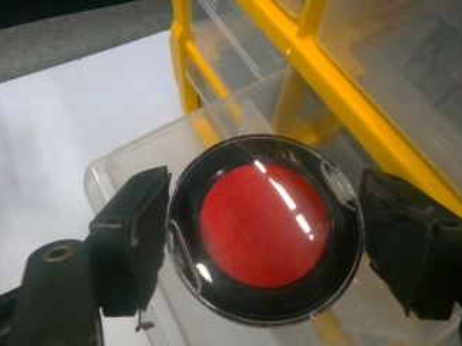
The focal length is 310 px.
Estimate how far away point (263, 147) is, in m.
0.092
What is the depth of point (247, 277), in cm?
7.7
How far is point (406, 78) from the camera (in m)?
0.105
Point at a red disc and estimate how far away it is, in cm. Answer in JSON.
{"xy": [263, 211], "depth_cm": 8.4}
